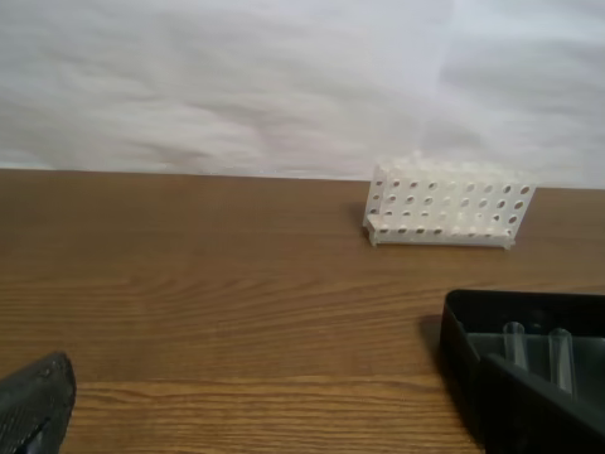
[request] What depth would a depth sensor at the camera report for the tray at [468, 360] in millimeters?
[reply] around 297 millimeters
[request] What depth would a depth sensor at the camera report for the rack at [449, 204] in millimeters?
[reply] around 476 millimeters
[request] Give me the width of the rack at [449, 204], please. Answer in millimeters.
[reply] around 98 millimeters
